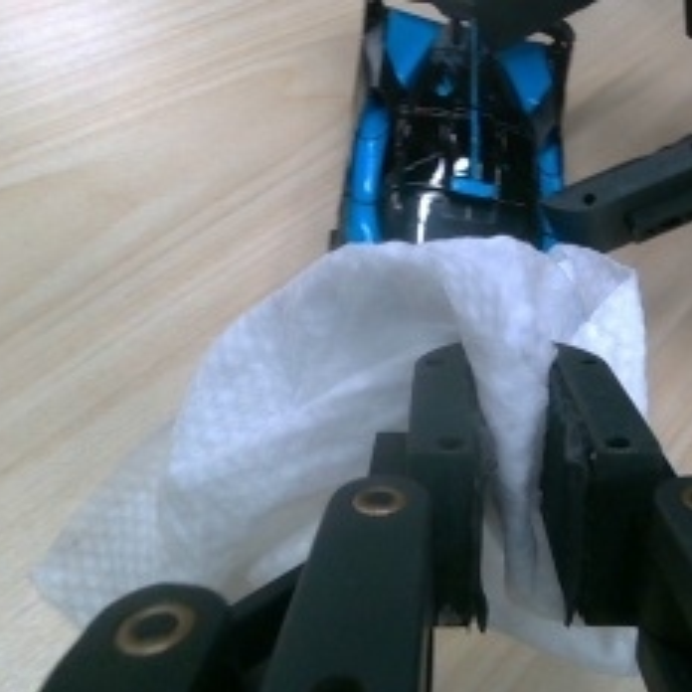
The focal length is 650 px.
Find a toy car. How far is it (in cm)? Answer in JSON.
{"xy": [457, 156], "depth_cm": 16.9}
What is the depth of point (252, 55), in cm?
21.8
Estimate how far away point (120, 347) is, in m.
0.161
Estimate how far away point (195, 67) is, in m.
0.210
